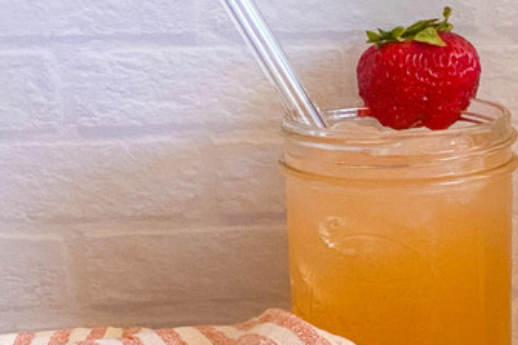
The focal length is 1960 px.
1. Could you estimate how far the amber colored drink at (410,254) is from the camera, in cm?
69.3cm.
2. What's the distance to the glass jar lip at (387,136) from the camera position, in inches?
26.8in.
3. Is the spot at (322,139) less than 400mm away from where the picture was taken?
No.
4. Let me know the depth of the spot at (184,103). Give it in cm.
77.4cm.
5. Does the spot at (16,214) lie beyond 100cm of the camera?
No.
